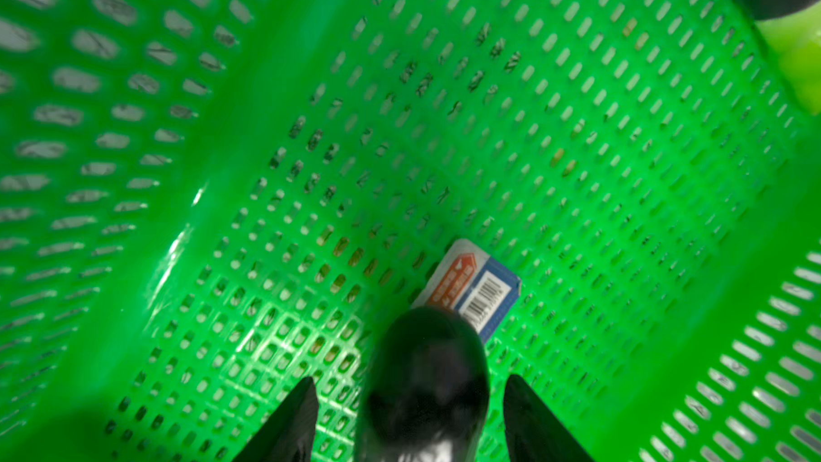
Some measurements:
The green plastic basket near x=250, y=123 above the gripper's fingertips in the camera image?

yes

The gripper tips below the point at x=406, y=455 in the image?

no

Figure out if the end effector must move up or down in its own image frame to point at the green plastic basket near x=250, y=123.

up

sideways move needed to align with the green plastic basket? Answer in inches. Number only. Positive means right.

-2.0

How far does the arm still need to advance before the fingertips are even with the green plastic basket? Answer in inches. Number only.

1.5

